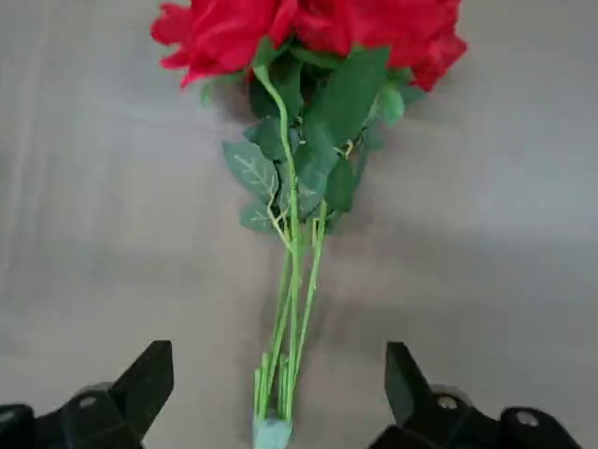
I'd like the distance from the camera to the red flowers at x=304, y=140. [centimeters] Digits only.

24.8

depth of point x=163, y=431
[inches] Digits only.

13.1

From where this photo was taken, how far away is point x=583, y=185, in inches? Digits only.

11.9

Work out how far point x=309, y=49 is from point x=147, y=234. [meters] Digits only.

0.201

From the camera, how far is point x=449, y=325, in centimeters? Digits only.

31.7

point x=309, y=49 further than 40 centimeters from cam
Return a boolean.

False

